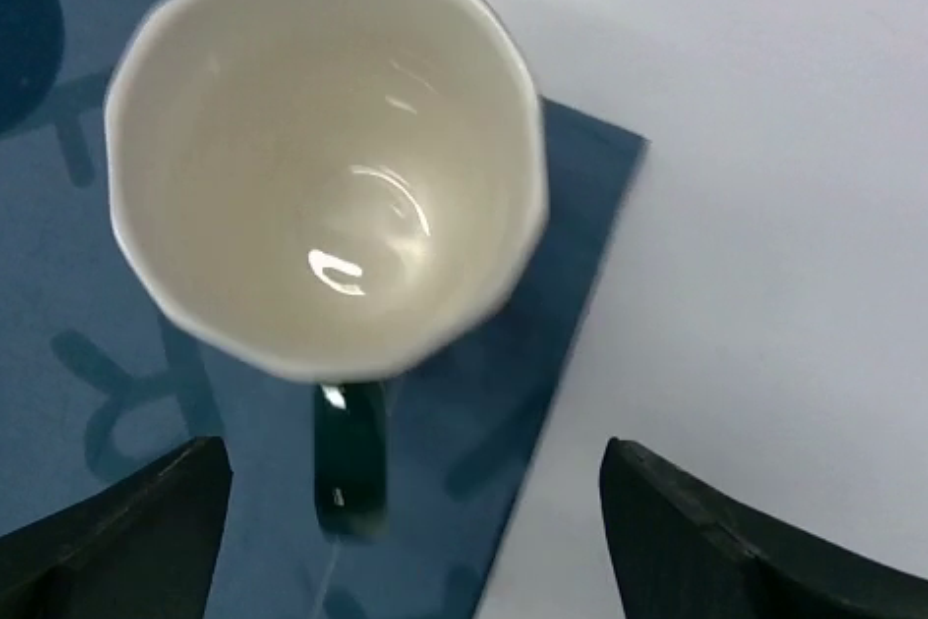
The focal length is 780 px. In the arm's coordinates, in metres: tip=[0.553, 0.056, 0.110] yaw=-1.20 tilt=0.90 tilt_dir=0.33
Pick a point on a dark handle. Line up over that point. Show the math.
Dark handle: at (348, 454)
Going straight down, the gripper lands at: (402, 420)
Gap right in the image: about -0.012 m
Gap up in the image: about -0.002 m
Image right, in the arm's axes = (cos(yaw), sin(yaw)) = (cos(-1.20), sin(-1.20)) = (0.362, -0.932)
Image up, in the arm's axes = (-sin(yaw), cos(yaw)) = (0.932, 0.362)
Move = gap right * image right + gap up * image up = -0.012 * (0.362, -0.932) + (-0.002) * (0.932, 0.362) = (-0.006, 0.010) m
New position = tip + move = (0.553, 0.056) + (-0.006, 0.010) = (0.547, 0.066) m
Distance to move = sqrt((-0.006)^2 + 0.010^2) = 0.012 m
Lined up before the move (within 0.02 m)? 0.012 < 0.02, so yes
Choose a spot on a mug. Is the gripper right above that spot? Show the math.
Mug: at (325, 150)
Going straight down, the gripper lands at: (402, 420)
Gap right in the image: about -0.018 m
Gap up in the image: about 0.063 m
Image right, in the arm's axes = (cos(yaw), sin(yaw)) = (cos(-1.20), sin(-1.20)) = (0.362, -0.932)
Image up, in the arm's axes = (-sin(yaw), cos(yaw)) = (0.932, 0.362)
Move = gap right * image right + gap up * image up = -0.018 * (0.362, -0.932) + 0.063 * (0.932, 0.362) = (0.052, 0.040) m
New position = tip + move = (0.553, 0.056) + (0.052, 0.040) = (0.605, 0.096) m
Distance to move = sqrt(0.052^2 + 0.040^2) = 0.066 m
Lined up (within 0.02 m)? 0.066 >= 0.02, so no
